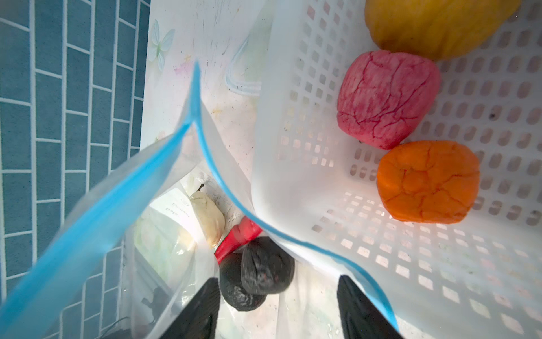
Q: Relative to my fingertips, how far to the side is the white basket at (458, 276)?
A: That's 0.103 meters to the right.
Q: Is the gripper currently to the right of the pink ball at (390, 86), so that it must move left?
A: No
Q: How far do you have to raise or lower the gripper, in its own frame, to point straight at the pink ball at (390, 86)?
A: Move 0.081 meters up.
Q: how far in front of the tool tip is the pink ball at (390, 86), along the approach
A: That'd be 0.074 meters.
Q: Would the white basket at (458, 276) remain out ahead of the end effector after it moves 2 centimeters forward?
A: No
